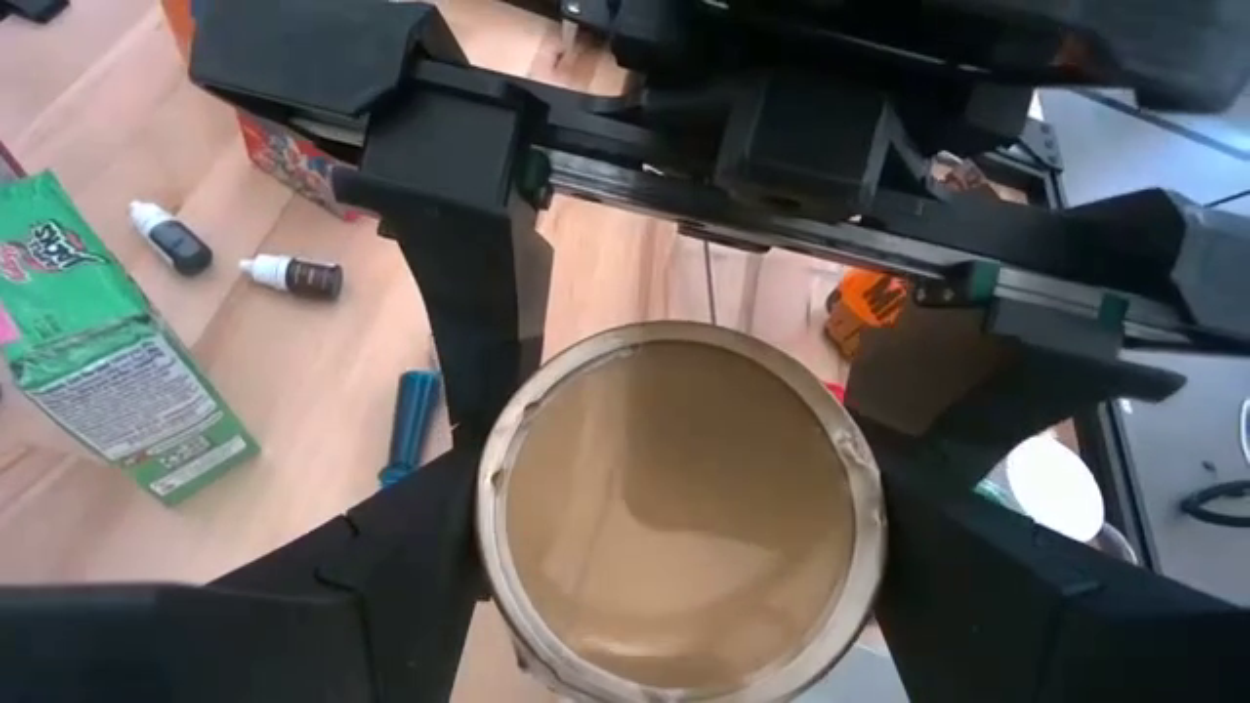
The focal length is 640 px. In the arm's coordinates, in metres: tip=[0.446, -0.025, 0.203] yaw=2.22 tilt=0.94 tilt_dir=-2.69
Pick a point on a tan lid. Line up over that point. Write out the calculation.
Tan lid: at (684, 524)
Spot straight below the gripper: (681, 462)
Gap right in the picture ≈ -0.002 m
Gap up in the picture ≈ -0.013 m
Picture right, in the arm's axes = (cos(yaw), sin(yaw)) = (cos(2.22), sin(2.22)) = (-0.605, 0.797)
Picture up, in the arm's axes = (-sin(yaw), cos(yaw)) = (-0.797, -0.605)
Move = gap right × picture right + gap up × picture up = -0.002 × (-0.605, 0.797) + (-0.013) × (-0.797, -0.605) = (0.012, 0.006) m
New position = tip + move = (0.446, -0.025) + (0.012, 0.006) = (0.458, -0.019) m
Distance to move = √(0.012² + 0.006²) = 0.013 m
Lined up already (within 0.02 m)? 0.013 < 0.02, so yes
